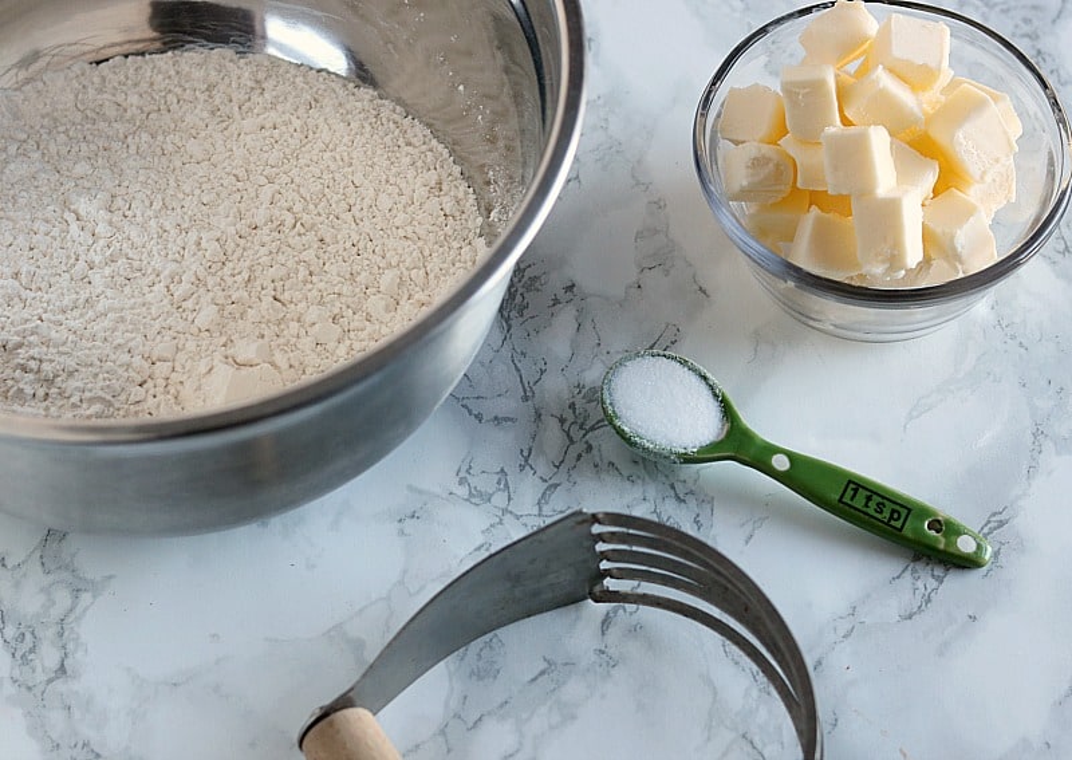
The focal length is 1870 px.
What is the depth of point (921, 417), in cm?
54.7
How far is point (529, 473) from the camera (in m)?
0.535
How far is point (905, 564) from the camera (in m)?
0.521
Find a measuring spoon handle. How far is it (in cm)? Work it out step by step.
Position in the image: (867, 503)
Endpoints: (739, 447), (988, 559)
Size in pixels = √((988 − 739)² + (559 − 447)²) = 273 px
Real size ≈ 7.6 cm
Depth = focal length × real size ÷ size in pixels = 1870 × 7.6 ÷ 273 = 52.1 cm
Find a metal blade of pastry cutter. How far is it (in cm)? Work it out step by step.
Position in the image: (481, 609)
Endpoints: (302, 729), (591, 534)
Size in pixels = √((591 − 302)² + (729 − 534)²) = 349 px
Real size ≈ 9.1 cm
Depth = focal length × real size ÷ size in pixels = 1870 × 9.1 ÷ 349 = 48.8 cm
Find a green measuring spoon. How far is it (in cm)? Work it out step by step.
Position in the image: (718, 432)
Endpoints: (603, 378), (989, 560)
Size in pixels = √((989 − 603)² + (560 − 378)²) = 427 px
Real size ≈ 12.0 cm
Depth = focal length × real size ÷ size in pixels = 1870 × 12.0 ÷ 427 = 52.6 cm
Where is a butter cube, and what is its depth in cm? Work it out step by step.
Position in the image: (970, 133)
Endpoints: (950, 94), (989, 170)
Size in pixels = √((989 − 950)² + (170 − 94)²) = 85 px
Real size ≈ 2.4 cm
Depth = focal length × real size ÷ size in pixels = 1870 × 2.4 ÷ 85 = 52.8 cm
